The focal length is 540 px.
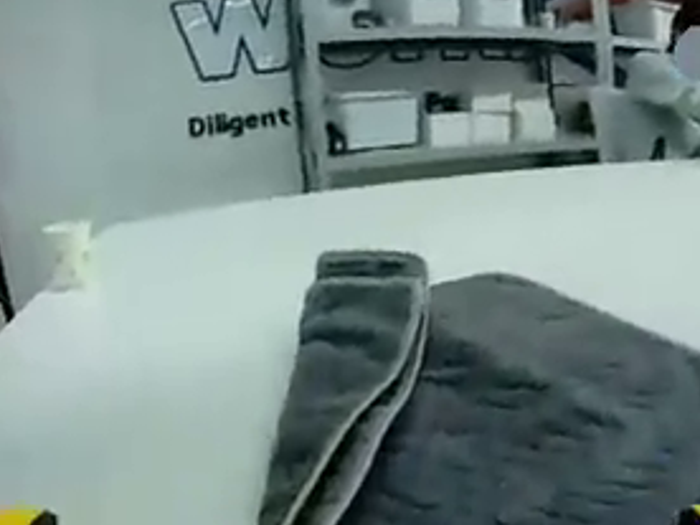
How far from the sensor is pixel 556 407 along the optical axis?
0.276 meters

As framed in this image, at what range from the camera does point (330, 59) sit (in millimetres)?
2723

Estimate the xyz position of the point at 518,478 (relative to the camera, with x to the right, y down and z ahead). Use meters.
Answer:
(0.080, 0.102, 0.231)

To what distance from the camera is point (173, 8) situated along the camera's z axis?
245.1 cm

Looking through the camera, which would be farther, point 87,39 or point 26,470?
point 87,39

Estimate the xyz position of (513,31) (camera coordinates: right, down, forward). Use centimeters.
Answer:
(75.1, -107.4, 224.5)

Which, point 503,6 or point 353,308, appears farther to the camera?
point 503,6

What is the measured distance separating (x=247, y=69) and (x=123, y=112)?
68.2 centimetres

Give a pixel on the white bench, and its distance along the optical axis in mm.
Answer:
(173, 434), 323 mm

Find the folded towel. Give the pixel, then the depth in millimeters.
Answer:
(516, 500), 217 millimeters

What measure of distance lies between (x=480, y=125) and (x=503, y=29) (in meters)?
0.560

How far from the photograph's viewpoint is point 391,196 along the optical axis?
1070 mm

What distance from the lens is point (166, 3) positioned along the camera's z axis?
2430 mm

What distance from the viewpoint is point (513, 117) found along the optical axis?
269.3 cm

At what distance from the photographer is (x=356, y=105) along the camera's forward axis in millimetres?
2453

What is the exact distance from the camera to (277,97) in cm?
272.2

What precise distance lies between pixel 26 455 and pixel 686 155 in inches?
73.00

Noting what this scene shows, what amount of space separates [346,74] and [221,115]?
69.3 centimetres
